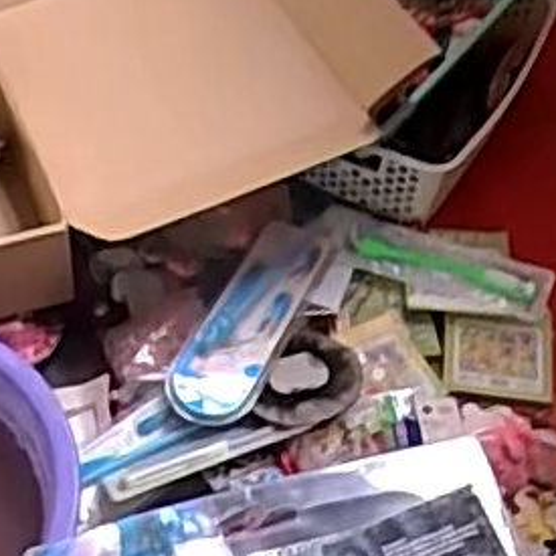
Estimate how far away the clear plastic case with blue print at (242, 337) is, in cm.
90.9
